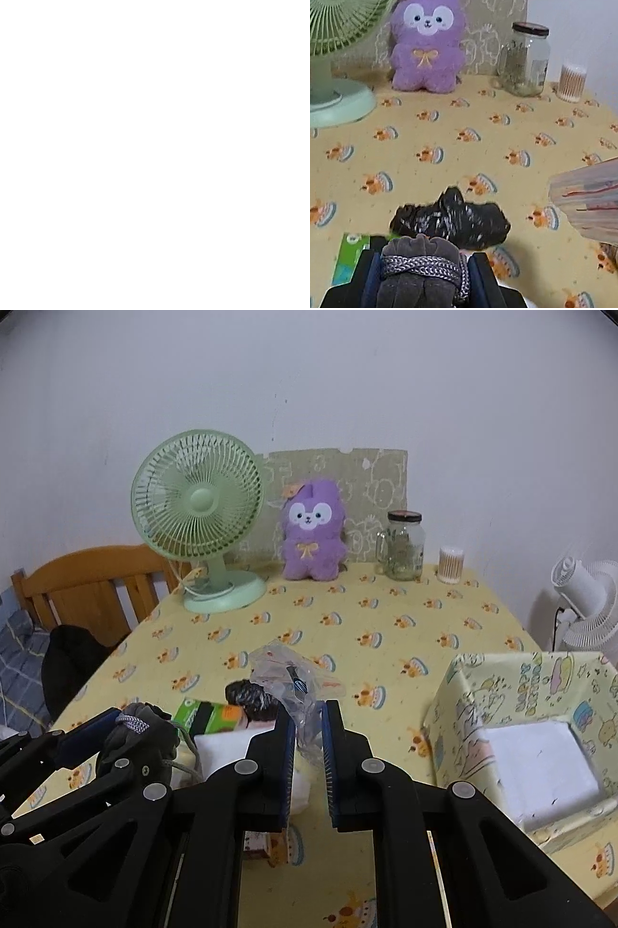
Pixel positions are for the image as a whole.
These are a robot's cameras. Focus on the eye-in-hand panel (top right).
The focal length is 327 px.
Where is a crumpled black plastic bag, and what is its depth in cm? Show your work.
Location: (452, 220)
Opposite edges: (403, 205), (509, 228)
Size in pixels = √((509 - 403)² + (228 - 205)²) = 108 px
True size ≈ 9.9 cm
Depth = focal length · true size / size in pixels = 327 · 9.9 / 108 = 30.0 cm
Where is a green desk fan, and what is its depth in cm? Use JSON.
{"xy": [316, 14], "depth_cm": 33.4}
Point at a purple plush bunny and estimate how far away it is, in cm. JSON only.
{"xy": [424, 39], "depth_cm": 53.7}
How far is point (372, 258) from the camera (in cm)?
11.0
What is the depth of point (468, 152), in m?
0.423
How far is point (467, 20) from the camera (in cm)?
61.6
